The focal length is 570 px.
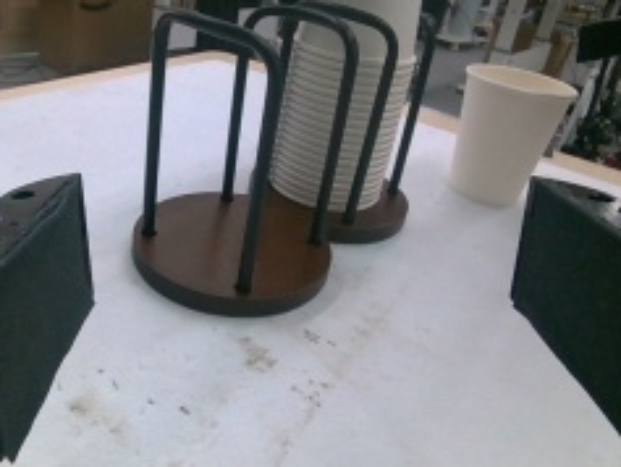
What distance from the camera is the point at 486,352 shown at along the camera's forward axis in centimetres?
28.7

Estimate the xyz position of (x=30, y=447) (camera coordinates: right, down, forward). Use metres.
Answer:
(-0.096, 0.073, 0.189)

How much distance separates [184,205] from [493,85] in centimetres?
23.2

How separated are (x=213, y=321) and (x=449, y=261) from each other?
0.529ft

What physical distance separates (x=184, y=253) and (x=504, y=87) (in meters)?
0.252

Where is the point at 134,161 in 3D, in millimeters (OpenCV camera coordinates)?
(-127, -52, 398)

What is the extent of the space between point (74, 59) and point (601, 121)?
2145 millimetres

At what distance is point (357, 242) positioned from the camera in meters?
0.352

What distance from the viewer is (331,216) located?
352mm

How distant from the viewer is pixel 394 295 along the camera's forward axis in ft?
1.031

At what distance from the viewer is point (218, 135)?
0.472 meters

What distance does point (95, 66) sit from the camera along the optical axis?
256.0cm

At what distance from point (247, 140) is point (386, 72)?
0.194 m

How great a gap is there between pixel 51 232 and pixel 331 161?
0.224 metres

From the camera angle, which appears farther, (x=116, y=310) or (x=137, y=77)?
(x=137, y=77)

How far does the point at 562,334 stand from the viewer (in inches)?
3.86

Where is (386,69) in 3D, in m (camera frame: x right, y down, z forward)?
(0.040, -0.087, 0.304)

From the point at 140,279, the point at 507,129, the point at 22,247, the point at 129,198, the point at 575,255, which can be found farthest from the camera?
the point at 507,129

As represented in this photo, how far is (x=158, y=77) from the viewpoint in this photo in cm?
25.4

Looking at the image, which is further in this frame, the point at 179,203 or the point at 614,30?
the point at 614,30

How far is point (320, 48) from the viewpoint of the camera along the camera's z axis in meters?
0.319

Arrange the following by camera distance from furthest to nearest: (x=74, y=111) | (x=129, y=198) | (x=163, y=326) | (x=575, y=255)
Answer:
1. (x=74, y=111)
2. (x=129, y=198)
3. (x=163, y=326)
4. (x=575, y=255)

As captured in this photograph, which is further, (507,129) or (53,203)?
(507,129)
